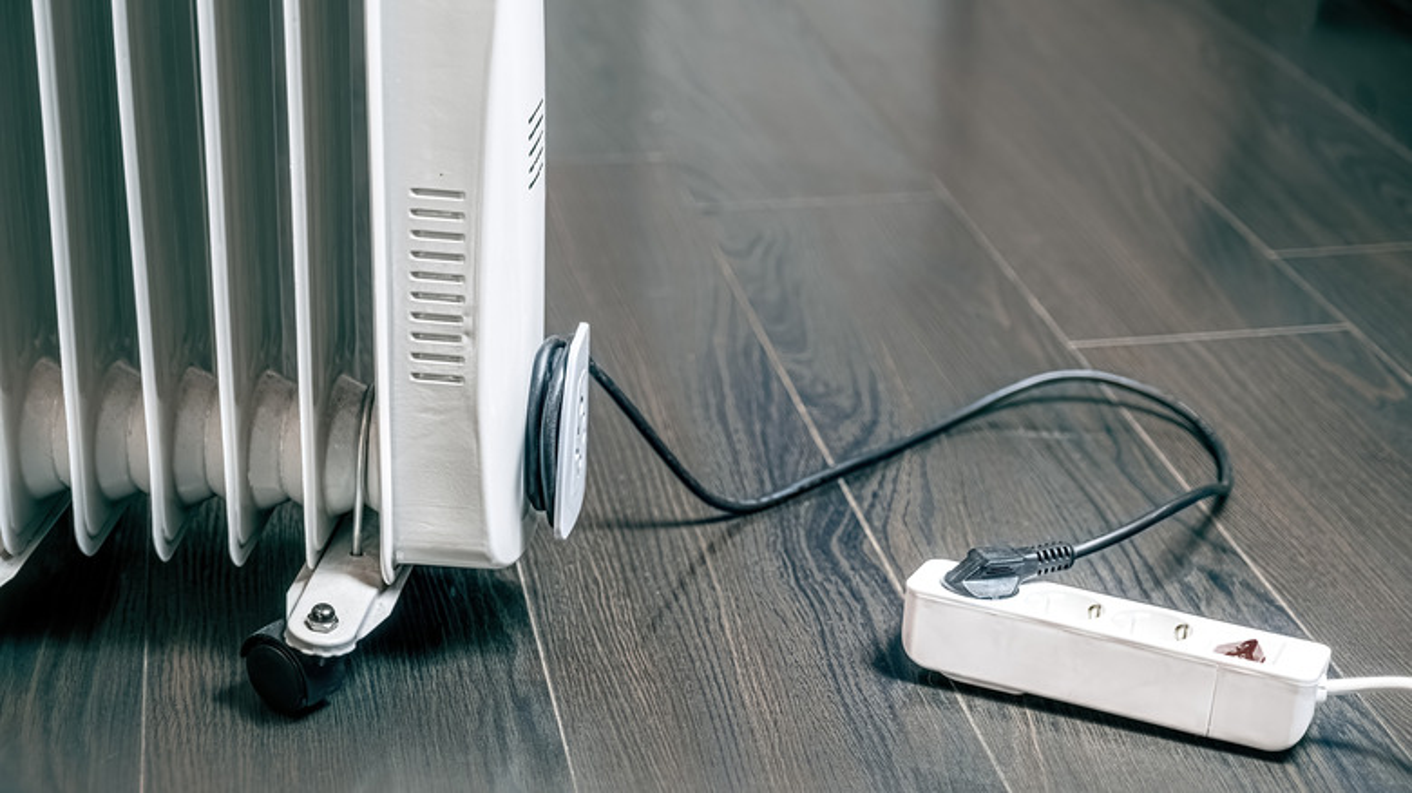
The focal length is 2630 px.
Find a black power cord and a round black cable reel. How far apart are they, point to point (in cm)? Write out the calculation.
Black power cord: at (980, 560), depth ≈ 147.0 cm
Round black cable reel: at (543, 424), depth ≈ 145.3 cm
Gap across the image ≈ 25.5 cm
Depth gap = 147.0 − 145.3 = 1.7 cm
Total distance = √(gap across the image² + depth gap²) = √(25.5² + 1.7²) = 25.6 cm
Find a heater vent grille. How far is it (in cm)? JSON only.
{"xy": [438, 286], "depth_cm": 137.4}
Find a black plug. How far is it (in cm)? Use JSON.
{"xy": [1005, 569], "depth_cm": 148.0}
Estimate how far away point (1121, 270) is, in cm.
204.0
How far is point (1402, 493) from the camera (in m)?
1.724
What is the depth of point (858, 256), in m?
2.038
